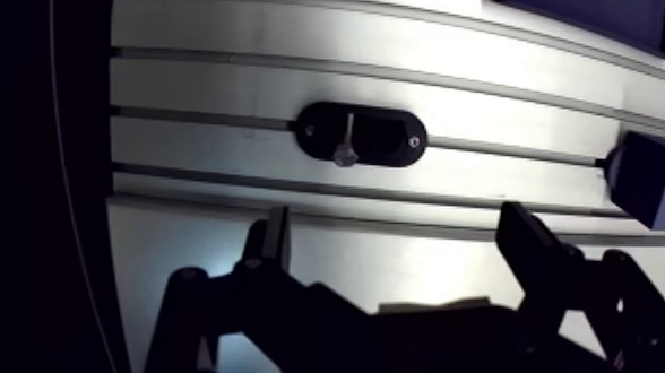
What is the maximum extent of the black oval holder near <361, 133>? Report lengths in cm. It comes to about 11.2 cm.
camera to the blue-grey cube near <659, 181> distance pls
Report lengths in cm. Around 29.1 cm.
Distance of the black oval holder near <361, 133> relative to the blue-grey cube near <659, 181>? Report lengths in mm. About 269 mm.
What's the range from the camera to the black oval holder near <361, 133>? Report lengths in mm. It's about 332 mm away.
